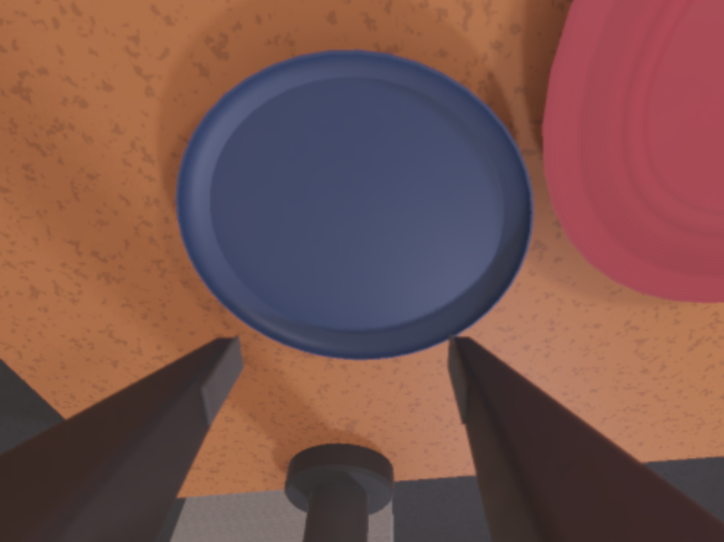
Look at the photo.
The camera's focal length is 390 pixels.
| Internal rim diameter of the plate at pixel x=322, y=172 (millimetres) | 160 |
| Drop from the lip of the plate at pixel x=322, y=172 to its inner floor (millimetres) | 11 |
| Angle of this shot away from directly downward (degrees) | 37 |
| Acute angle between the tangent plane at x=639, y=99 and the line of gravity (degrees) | 70 |
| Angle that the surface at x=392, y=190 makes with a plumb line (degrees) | 90 |
